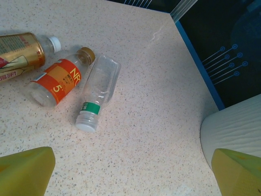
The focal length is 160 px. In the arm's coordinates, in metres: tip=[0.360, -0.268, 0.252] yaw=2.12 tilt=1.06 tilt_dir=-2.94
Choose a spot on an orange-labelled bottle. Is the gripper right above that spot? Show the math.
Orange-labelled bottle: at (54, 81)
Going straight down, the gripper lands at: (62, 172)
Error right in the image ≈ -0.050 m
Error up in the image ≈ 0.135 m
Image right, in the arm's axes = (cos(yaw), sin(yaw)) = (cos(2.12), sin(2.12)) = (-0.522, 0.853)
Image up, in the arm's axes = (-sin(yaw), cos(yaw)) = (-0.853, -0.522)
Move = error right × image right + error up × image up = -0.050 × (-0.522, 0.853) + 0.135 × (-0.853, -0.522) = (-0.089, -0.113) m
Goal = tip + move = (0.360, -0.268) + (-0.089, -0.113) = (0.271, -0.381) m
Length of the move = √((-0.089)² + (-0.113)²) = 0.144 m
Lined up (within 0.02 m)? 0.144 ≥ 0.02, so no
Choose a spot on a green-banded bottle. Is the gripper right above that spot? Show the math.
Green-banded bottle: at (99, 92)
Going straight down, the gripper lands at: (62, 172)
Error right in the image ≈ 0.033 m
Error up in the image ≈ 0.145 m
Image right, in the arm's axes = (cos(yaw), sin(yaw)) = (cos(2.12), sin(2.12)) = (-0.522, 0.853)
Image up, in the arm's axes = (-sin(yaw), cos(yaw)) = (-0.853, -0.522)
Move = error right × image right + error up × image up = 0.033 × (-0.522, 0.853) + 0.145 × (-0.853, -0.522) = (-0.141, -0.048) m
Goal = tip + move = (0.360, -0.268) + (-0.141, -0.048) = (0.219, -0.316) m
Length of the move = √((-0.141)² + (-0.048)²) = 0.149 m
Lined up (within 0.02 m)? 0.149 ≥ 0.02, so no
